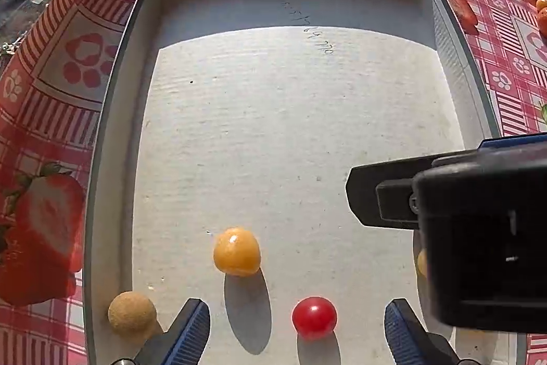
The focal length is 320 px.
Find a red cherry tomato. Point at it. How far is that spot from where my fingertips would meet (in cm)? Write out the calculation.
Where the fingertips would meet: at (296, 303), depth ≈ 13.1 cm
Red cherry tomato: at (315, 317), depth ≈ 13.7 cm
Ahead = object depth − fingertip depth = 13.7 − 13.1 = 0.6 cm
Right of the fingertips ≈ 0.8 cm
Down from the fingertips ≈ 0.9 cm
Distance = √(ahead² + right² + down²) = √(0.6² + 0.8² + 0.9²) = 1.3 cm
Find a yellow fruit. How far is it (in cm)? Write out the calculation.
Location: (237, 251)
Opposite edges: (236, 227), (236, 276)
Apparent size = 276 − 227 = 49 px
Actual size ≈ 2.2 cm
Distance = focal length × actual size ÷ apparent size = 320 × 2.2 ÷ 49 = 14.4 cm
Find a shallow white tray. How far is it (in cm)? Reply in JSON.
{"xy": [112, 156], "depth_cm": 14.6}
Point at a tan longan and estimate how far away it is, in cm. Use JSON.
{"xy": [131, 313], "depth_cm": 13.1}
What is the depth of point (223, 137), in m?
0.17
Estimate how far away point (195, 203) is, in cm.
16.1
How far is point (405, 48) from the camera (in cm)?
19.1
